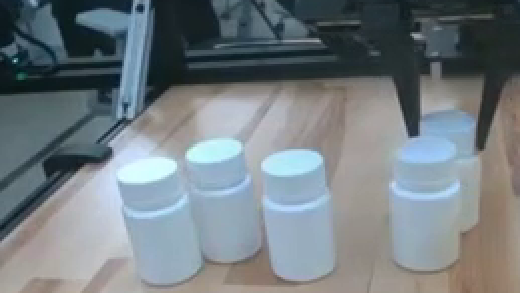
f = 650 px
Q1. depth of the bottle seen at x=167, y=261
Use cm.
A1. Depth: 39 cm.

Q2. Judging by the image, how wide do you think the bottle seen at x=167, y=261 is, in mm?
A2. Probably around 38 mm.

